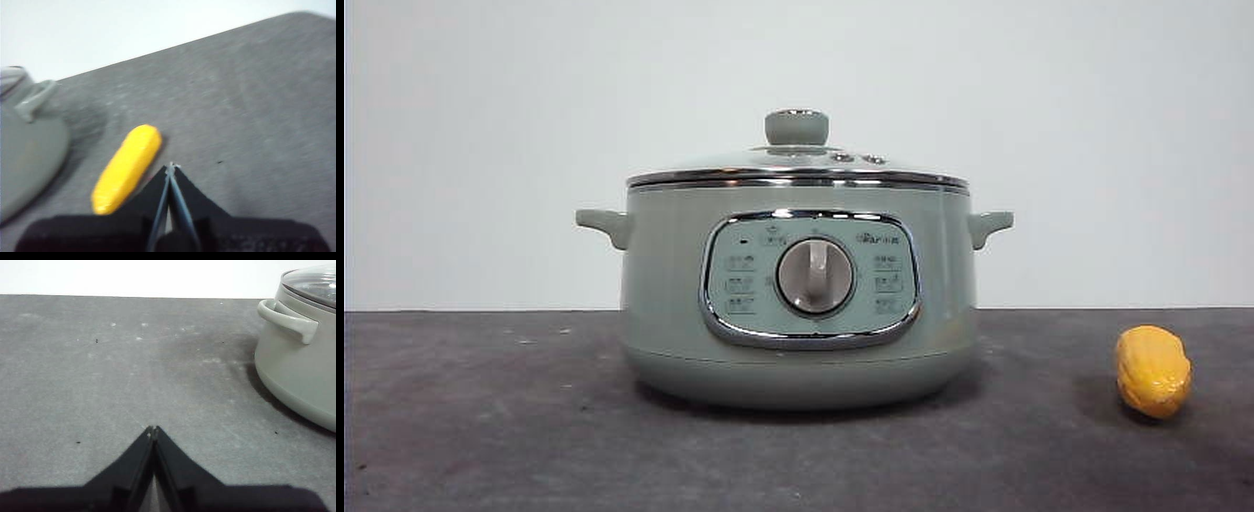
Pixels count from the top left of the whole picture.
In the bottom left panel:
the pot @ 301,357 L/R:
Right
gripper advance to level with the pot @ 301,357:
161 mm
